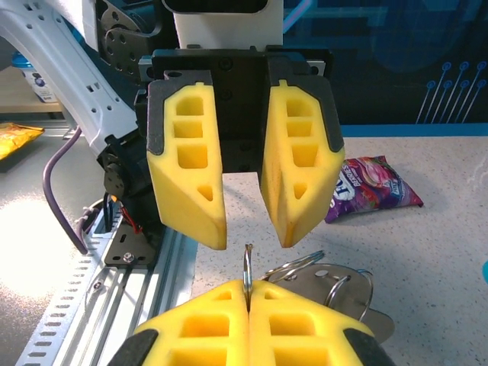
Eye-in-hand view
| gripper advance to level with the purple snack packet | 14.4 inches. |
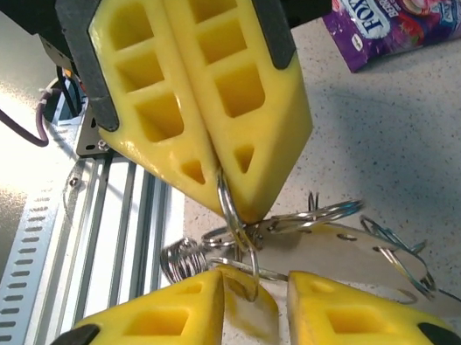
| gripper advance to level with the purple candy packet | 14.6 inches. |
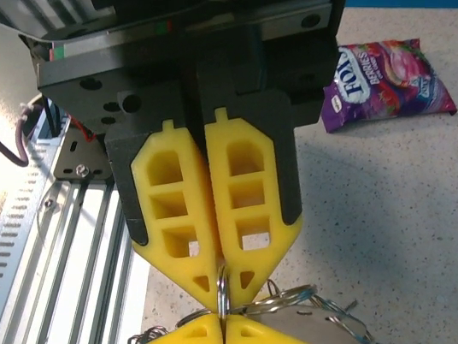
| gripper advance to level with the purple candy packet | 14.6 inches. |
